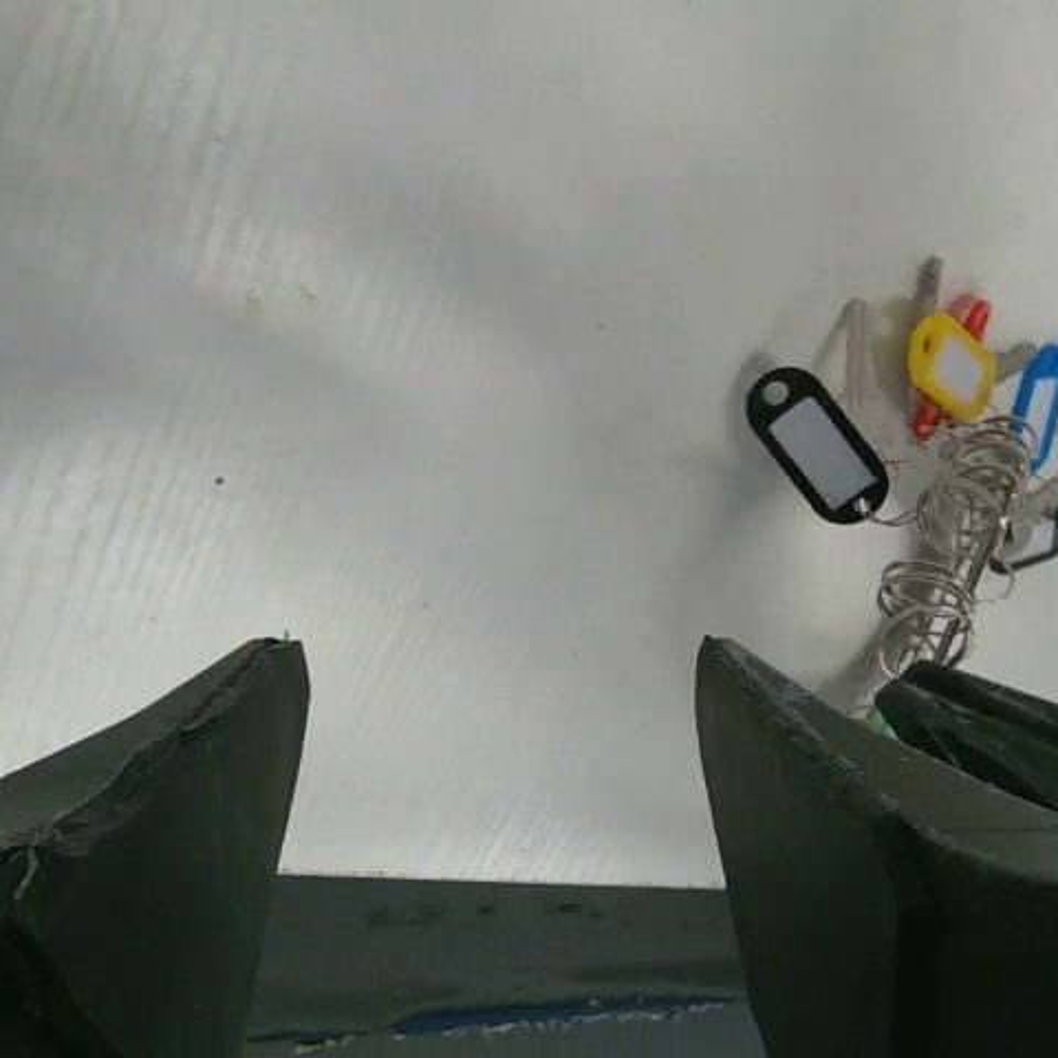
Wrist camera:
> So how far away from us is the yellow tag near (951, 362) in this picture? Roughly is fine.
29 centimeters
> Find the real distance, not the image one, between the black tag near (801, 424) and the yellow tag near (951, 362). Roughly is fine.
6 centimeters
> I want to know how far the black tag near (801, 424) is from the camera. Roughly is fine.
28 centimeters
